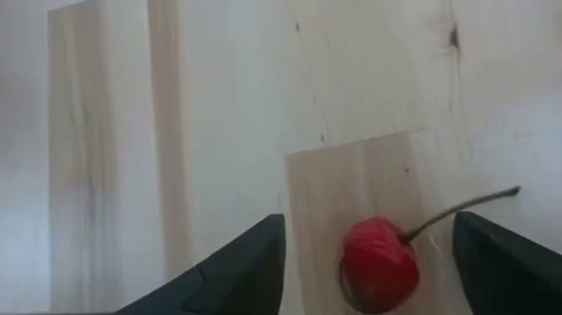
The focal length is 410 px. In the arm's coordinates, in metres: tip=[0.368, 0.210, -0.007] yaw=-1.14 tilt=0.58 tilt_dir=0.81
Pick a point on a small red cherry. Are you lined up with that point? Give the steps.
Small red cherry: pixel (377, 262)
Going straight down, the gripper lands at: (371, 227)
Offset right in the picture ≈ 0.003 m
Offset up in the picture ≈ -0.008 m
Picture right, in the arm's axes = (cos(yaw), sin(yaw)) = (cos(-1.14), sin(-1.14)) = (0.418, -0.909)
Picture up, in the arm's axes = (-sin(yaw), cos(yaw)) = (0.909, 0.418)
Move = offset right * picture right + offset up * picture up = 0.003 * (0.418, -0.909) + (-0.008) * (0.909, 0.418) = (-0.006, -0.006) m
Goal = tip + move = (0.368, 0.210) + (-0.006, -0.006) = (0.362, 0.204) m
Distance to move = sqrt((-0.006)^2 + (-0.006)^2) = 0.008 m
Lined up (within 0.02 m)? 0.008 < 0.02, so yes
